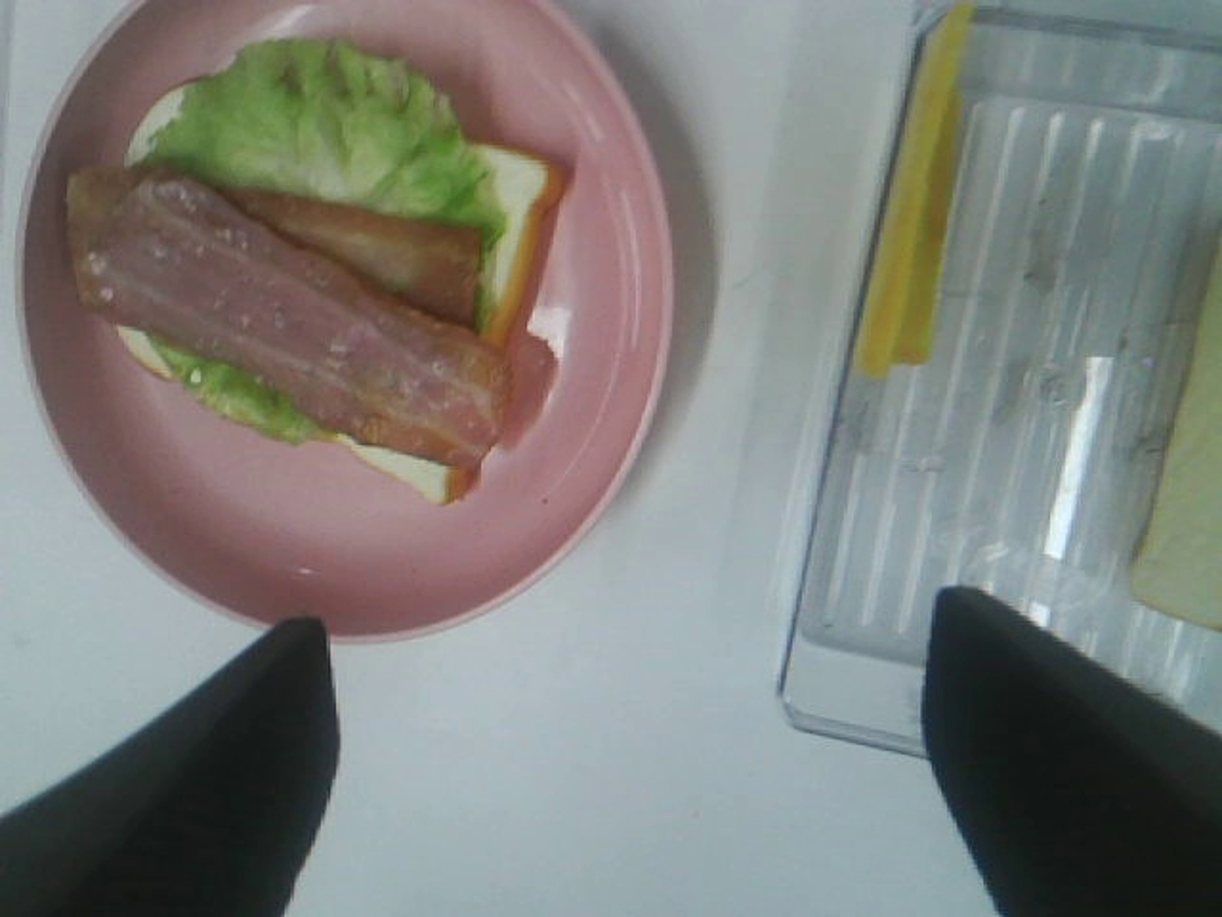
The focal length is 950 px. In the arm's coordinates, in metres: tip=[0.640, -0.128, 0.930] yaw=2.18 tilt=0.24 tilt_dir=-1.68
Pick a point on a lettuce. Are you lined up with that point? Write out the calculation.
Lettuce: pixel (308, 115)
Where the gripper would land: (704, 402)
Gap right in the image ≈ -0.117 m
Gap up in the image ≈ 0.084 m
Image right, in the arm's axes = (cos(yaw), sin(yaw)) = (cos(2.18), sin(2.18)) = (-0.572, 0.820)
Image up, in the arm's axes = (-sin(yaw), cos(yaw)) = (-0.820, -0.572)
Move = gap right · image right + gap up · image up = -0.117 · (-0.572, 0.820) + 0.084 · (-0.820, -0.572) = (-0.002, -0.144) m
Goal = tip + move = (0.640, -0.128) + (-0.002, -0.144) = (0.638, -0.272) m
Length of the move = √((-0.002)² + (-0.144)²) = 0.144 m
Lined up (within 0.02 m)? 0.144 ≥ 0.02, so no
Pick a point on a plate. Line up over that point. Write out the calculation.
Plate: pixel (273, 530)
Where the gripper would land: (704, 402)
Gap right in the image ≈ -0.141 m
Gap up in the image ≈ -0.047 m
Image right, in the arm's axes = (cos(yaw), sin(yaw)) = (cos(2.18), sin(2.18)) = (-0.572, 0.820)
Image up, in the arm's axes = (-sin(yaw), cos(yaw)) = (-0.820, -0.572)
Move = gap right · image right + gap up · image up = -0.141 · (-0.572, 0.820) + (-0.047) · (-0.820, -0.572) = (0.119, -0.089) m
Goal = tip + move = (0.640, -0.128) + (0.119, -0.089) = (0.759, -0.217) m
Length of the move = √(0.119² + (-0.089)²) = 0.149 m
Lined up before the move (within 0.02 m)? 0.149 ≥ 0.02, so no
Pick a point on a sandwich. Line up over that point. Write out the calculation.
Sandwich: pixel (302, 247)
Where the gripper would land: (704, 402)
Gap right in the image ≈ -0.117 m
Gap up in the image ≈ 0.047 m
Image right, in the arm's axes = (cos(yaw), sin(yaw)) = (cos(2.18), sin(2.18)) = (-0.572, 0.820)
Image up, in the arm's axes = (-sin(yaw), cos(yaw)) = (-0.820, -0.572)
Move = gap right · image right + gap up · image up = -0.117 · (-0.572, 0.820) + 0.047 · (-0.820, -0.572) = (0.028, -0.123) m
Goal = tip + move = (0.640, -0.128) + (0.028, -0.123) = (0.668, -0.251) m
Length of the move = √(0.028² + (-0.123)²) = 0.126 m
Lined up before the move (within 0.02 m)? 0.126 ≥ 0.02, so no
